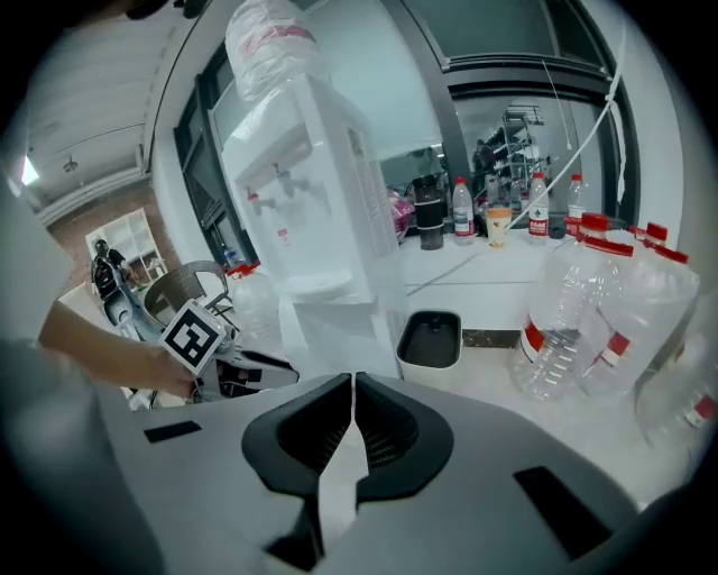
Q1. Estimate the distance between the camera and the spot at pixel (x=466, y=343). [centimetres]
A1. 58.6 centimeters

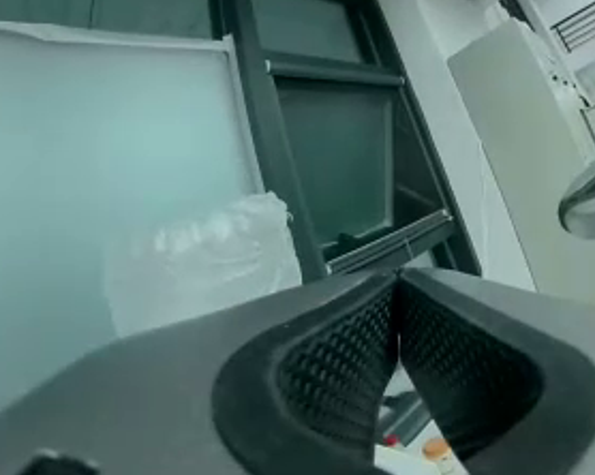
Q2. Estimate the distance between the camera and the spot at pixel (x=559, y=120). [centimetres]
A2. 97.7 centimeters

